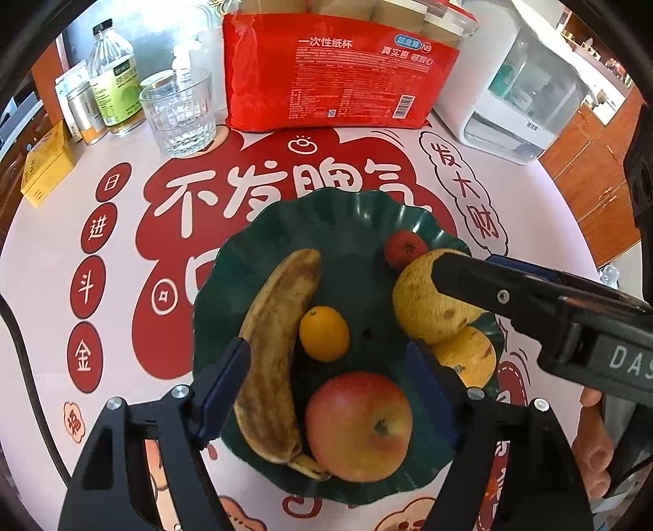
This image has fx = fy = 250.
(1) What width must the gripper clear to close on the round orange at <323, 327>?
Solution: around 3.0 cm
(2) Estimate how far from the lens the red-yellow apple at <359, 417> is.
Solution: around 10.7 cm
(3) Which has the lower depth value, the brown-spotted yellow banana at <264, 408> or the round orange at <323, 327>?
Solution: the brown-spotted yellow banana
